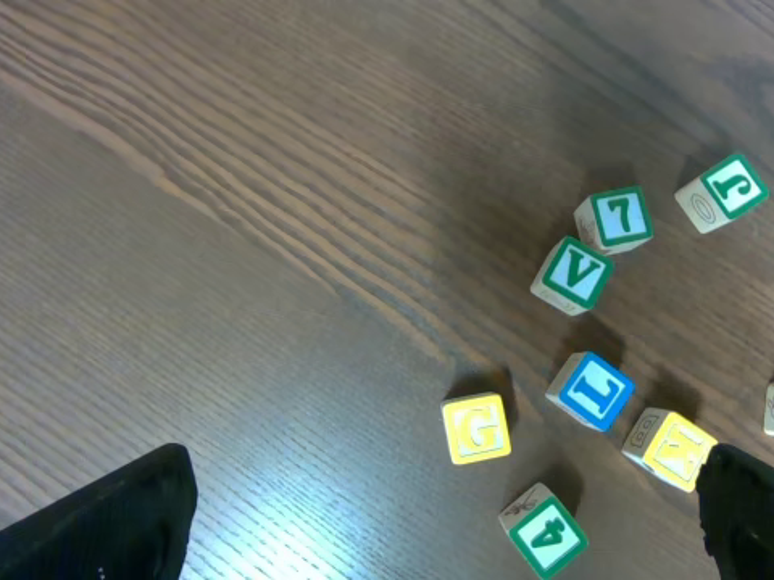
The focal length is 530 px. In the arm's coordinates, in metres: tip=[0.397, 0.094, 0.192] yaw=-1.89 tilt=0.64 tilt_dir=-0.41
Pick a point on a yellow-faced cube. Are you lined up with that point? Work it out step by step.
Yellow-faced cube: at (473, 413)
Spot straight below the gripper: (418, 414)
Error right in the picture ≈ 0.028 m
Error up in the picture ≈ 0.003 m
Picture right, in the arm's axes = (cos(yaw), sin(yaw)) = (cos(-1.89), sin(-1.89)) = (-0.314, -0.949)
Picture up, in the arm's axes = (-sin(yaw), cos(yaw)) = (0.949, -0.314)
Move = error right * picture right + error up * picture up = 0.028 * (-0.314, -0.949) + 0.003 * (0.949, -0.314) = (-0.006, -0.028) m
Target = tip + move = (0.397, 0.094) + (-0.006, -0.028) = (0.391, 0.066) m
Distance to move = sqrt((-0.006)^2 + (-0.028)^2) = 0.029 m
Lined up (within 0.02 m)? 0.029 >= 0.02, so no
